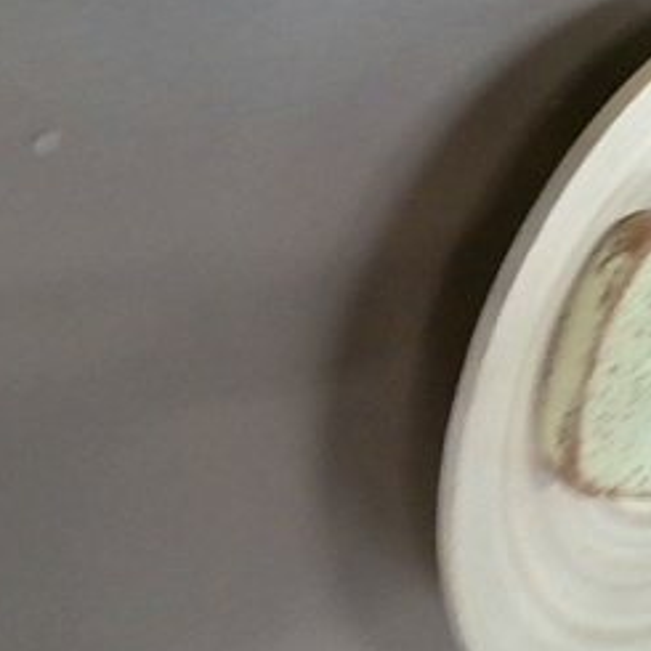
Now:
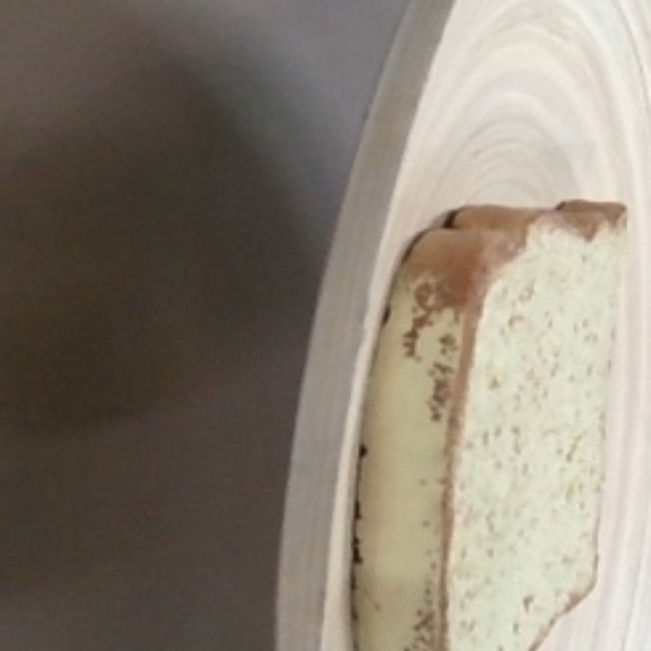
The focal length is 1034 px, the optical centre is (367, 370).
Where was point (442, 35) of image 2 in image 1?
moved
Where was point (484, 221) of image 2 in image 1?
moved
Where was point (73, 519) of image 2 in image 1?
out of view
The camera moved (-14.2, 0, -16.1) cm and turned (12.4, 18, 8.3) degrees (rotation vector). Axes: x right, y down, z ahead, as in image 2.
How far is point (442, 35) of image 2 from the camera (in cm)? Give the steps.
Same point in image 1: it moved, so can't triangulate
Estimated depth ≈ 16.5 cm
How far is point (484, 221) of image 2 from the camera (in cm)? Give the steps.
Same point in image 1: it moved, so can't triangulate
Estimated depth ≈ 21.0 cm
